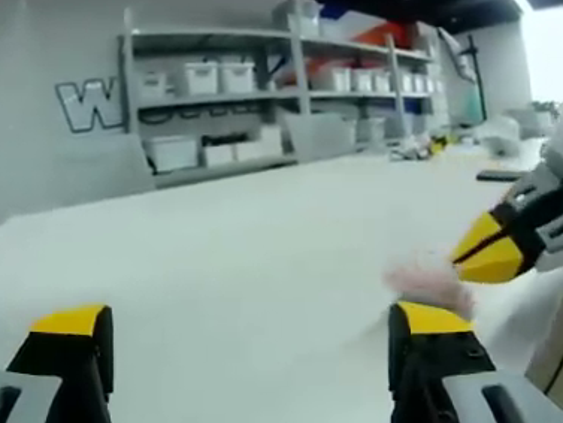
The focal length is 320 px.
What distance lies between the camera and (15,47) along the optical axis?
1687 mm

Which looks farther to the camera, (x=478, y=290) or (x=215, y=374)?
(x=478, y=290)

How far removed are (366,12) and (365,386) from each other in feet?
15.95

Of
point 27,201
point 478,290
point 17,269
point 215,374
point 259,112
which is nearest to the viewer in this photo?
point 215,374

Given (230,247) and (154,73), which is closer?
(230,247)

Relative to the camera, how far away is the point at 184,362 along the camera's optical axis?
0.21 meters

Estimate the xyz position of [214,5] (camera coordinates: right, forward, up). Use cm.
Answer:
(-67.0, 273.8, 214.5)

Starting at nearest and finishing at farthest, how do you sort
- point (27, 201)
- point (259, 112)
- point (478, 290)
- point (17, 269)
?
1. point (478, 290)
2. point (17, 269)
3. point (27, 201)
4. point (259, 112)

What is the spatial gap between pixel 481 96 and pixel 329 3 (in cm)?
265.4

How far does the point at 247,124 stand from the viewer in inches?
123.69

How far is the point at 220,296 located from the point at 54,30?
298.4 cm

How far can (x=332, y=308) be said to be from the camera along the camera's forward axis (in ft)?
0.89

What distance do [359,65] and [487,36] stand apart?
277.1 cm

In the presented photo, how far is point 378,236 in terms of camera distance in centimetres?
42.6

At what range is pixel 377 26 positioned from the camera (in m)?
4.14

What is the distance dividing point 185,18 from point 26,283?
121.71 inches

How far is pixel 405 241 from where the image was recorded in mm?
395

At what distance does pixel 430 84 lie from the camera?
398.9 cm

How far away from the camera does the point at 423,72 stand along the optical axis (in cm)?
427.4

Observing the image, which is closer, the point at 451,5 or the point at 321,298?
the point at 321,298

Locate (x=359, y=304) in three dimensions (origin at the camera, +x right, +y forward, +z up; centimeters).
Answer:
(7.0, 27.1, -8.4)

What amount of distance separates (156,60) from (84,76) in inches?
26.71

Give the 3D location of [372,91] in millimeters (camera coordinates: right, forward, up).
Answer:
(1072, 3329, 1333)
